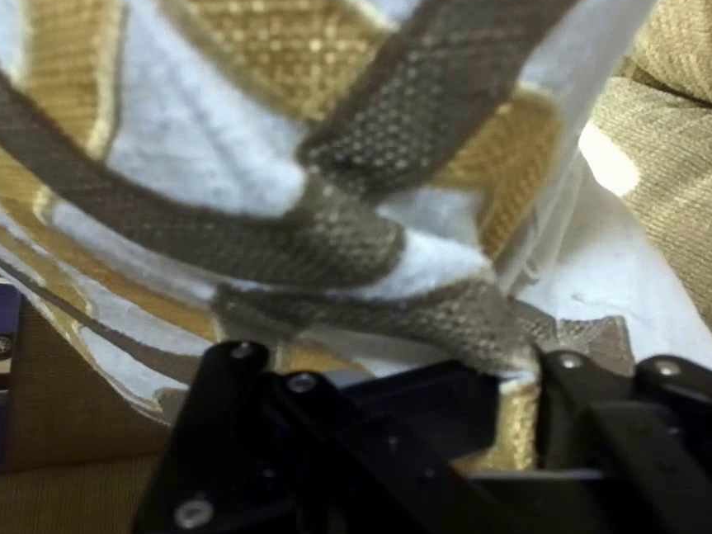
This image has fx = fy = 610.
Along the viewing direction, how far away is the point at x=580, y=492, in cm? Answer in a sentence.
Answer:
The estimated depth of the point at x=580, y=492 from the camera is 9.1 centimetres.
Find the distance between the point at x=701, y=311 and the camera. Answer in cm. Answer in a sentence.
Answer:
The distance between the camera and the point at x=701, y=311 comes out to 40.3 centimetres.
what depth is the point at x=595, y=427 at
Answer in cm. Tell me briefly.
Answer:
The depth of the point at x=595, y=427 is 10.0 centimetres.
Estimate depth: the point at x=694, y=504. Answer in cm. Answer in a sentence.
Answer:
The estimated depth of the point at x=694, y=504 from the camera is 7.7 centimetres.
